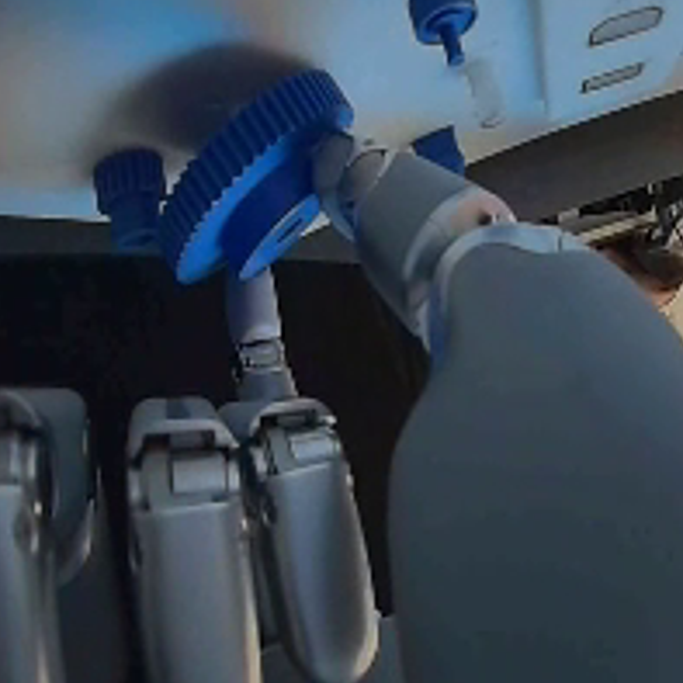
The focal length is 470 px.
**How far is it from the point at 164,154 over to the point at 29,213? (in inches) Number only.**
2.0

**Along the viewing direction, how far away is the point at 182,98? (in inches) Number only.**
4.4

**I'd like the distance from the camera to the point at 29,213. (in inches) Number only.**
5.3

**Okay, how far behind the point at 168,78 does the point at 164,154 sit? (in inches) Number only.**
1.4

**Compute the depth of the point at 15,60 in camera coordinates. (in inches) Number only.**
2.9

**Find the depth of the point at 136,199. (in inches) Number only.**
5.1

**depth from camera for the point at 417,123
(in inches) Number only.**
6.8

